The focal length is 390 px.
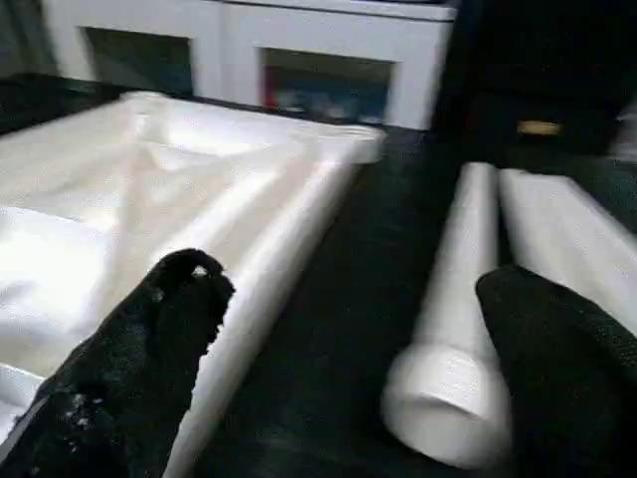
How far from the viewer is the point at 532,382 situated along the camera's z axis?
0.07 meters

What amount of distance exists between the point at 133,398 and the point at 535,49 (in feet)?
2.68

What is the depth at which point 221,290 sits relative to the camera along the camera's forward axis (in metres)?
0.10

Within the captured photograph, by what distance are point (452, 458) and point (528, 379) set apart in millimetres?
169

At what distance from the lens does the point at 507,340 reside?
0.08 m

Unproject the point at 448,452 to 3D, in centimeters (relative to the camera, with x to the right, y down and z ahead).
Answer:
(7.2, 11.5, 21.4)

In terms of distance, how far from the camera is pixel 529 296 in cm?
7.9

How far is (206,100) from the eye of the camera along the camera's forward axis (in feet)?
2.78

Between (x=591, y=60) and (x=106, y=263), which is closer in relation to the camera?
(x=106, y=263)

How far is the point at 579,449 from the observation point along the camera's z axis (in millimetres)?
63

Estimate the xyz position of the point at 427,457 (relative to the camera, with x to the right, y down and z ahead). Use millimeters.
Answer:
(62, 122, 221)

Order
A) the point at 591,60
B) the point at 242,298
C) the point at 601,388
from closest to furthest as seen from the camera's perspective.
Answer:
the point at 601,388, the point at 242,298, the point at 591,60

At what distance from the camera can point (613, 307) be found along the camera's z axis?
1.014 ft

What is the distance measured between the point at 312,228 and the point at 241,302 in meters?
0.14

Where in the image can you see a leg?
[448, 398]

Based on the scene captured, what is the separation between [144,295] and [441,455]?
20.3 cm

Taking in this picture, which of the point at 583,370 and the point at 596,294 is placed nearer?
the point at 583,370

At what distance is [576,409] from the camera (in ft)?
0.21
